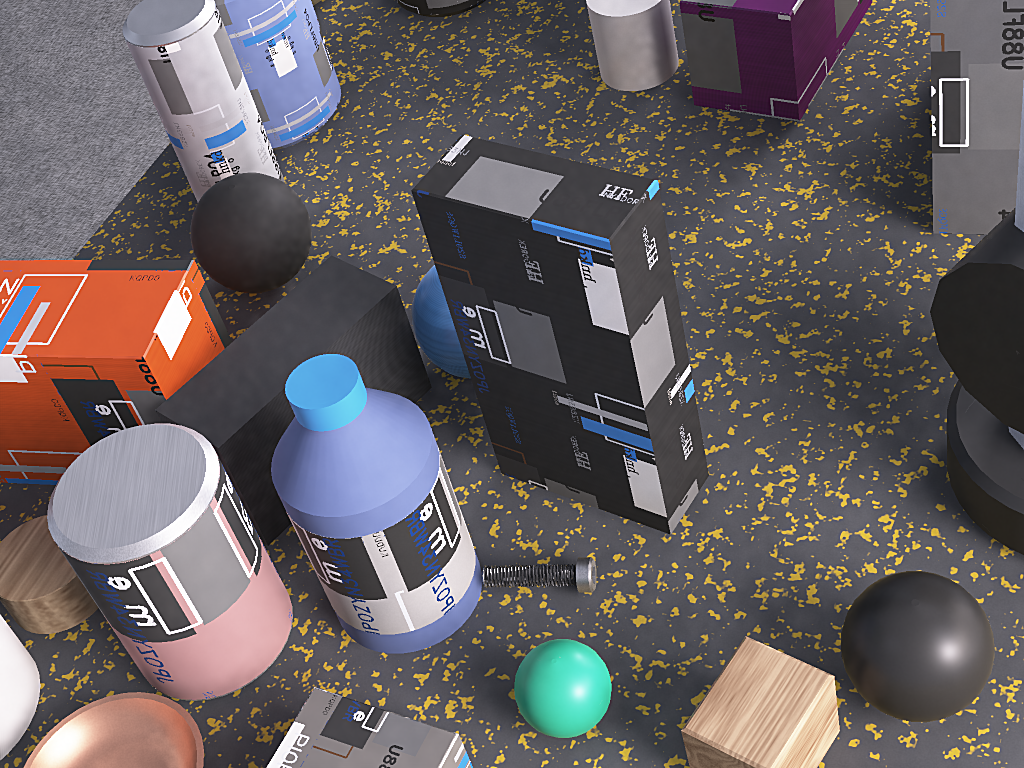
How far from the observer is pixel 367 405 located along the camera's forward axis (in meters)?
0.63

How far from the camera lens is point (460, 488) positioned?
29.73 inches

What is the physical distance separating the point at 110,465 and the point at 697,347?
0.30 meters

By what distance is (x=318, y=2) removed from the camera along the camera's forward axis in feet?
3.58

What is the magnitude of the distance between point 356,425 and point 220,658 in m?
0.13

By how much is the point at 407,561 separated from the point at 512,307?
114 mm

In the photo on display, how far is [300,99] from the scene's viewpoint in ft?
3.14

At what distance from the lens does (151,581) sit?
633 mm

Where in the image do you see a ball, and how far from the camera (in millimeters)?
[562,688], 623 millimeters

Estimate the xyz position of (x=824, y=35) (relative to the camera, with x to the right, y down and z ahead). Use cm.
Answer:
(17.9, -19.9, 89.7)

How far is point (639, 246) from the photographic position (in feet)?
1.99

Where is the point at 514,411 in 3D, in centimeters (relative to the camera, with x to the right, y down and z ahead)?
(0.1, 1.2, 70.8)

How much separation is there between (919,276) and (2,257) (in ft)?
6.13

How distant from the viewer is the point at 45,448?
0.79m

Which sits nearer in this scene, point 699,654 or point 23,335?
point 699,654

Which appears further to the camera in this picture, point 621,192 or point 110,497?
point 110,497

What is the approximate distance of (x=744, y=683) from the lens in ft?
1.97

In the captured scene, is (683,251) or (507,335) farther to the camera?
(683,251)
